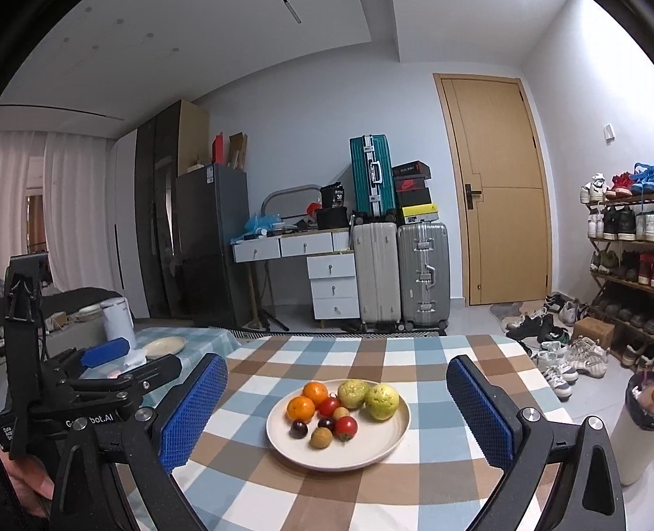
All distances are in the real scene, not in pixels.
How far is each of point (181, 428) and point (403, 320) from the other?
2.06 m

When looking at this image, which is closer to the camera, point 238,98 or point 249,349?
point 249,349

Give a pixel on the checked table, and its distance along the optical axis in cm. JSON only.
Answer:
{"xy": [381, 357], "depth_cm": 56.5}

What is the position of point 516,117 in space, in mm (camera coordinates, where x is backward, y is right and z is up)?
(-2073, 2072, 1713)

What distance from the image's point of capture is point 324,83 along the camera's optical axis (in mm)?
2513

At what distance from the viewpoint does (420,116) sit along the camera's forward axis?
2339 mm

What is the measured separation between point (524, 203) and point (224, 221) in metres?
3.00

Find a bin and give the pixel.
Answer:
(647, 427)

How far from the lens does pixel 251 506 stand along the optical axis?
196 millimetres

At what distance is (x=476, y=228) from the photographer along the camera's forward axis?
7.680 ft

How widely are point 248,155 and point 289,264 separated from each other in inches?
53.92

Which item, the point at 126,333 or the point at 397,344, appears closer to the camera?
the point at 397,344

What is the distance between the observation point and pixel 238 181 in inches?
102.33

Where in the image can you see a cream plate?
(386, 444)

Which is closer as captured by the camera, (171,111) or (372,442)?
(372,442)

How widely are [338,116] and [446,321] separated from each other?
7.422 ft

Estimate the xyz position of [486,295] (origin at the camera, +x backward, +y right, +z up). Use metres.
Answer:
(-2.377, 1.626, -0.285)

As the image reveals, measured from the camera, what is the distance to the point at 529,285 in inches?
88.22

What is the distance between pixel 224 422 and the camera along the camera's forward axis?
0.36 meters

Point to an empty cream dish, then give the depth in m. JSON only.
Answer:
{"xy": [165, 346], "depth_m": 0.940}

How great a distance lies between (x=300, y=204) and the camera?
8.414 feet
